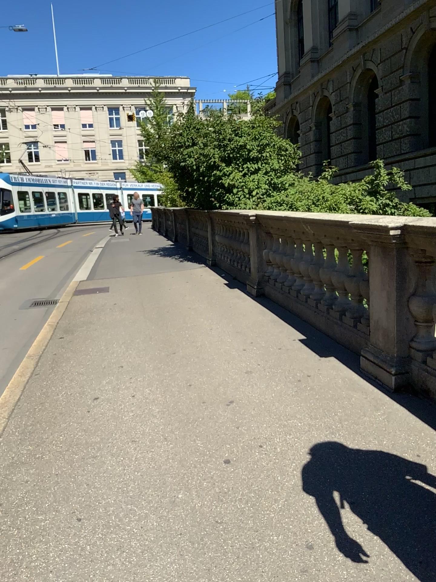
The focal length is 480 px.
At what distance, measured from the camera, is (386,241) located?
121 inches

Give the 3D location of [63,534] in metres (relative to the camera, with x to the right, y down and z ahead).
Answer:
(-0.64, 1.00, 1.98)

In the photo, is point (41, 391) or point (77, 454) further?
point (41, 391)

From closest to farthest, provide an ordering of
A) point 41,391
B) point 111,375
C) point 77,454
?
1. point 77,454
2. point 41,391
3. point 111,375

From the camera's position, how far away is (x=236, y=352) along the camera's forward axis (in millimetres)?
4098

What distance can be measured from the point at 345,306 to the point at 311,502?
2215mm

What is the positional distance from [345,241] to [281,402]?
4.82ft

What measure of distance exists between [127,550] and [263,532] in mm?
533

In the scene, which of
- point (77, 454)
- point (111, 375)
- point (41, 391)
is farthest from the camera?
point (111, 375)

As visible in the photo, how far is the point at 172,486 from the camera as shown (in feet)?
7.40

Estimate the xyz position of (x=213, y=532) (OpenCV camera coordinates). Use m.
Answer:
(-0.02, 0.97, 1.93)

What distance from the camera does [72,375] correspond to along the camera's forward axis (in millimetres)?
3768

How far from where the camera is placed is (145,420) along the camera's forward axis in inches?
116

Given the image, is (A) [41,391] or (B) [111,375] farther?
(B) [111,375]

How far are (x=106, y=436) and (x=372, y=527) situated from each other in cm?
153

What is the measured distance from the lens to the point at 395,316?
3.05 meters

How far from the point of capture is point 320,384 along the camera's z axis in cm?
329

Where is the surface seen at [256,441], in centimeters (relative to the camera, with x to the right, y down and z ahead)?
(20, 81, 261)

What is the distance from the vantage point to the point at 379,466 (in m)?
2.30

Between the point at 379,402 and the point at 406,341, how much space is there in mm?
418

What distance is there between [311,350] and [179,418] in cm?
152

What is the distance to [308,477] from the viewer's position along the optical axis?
224 centimetres
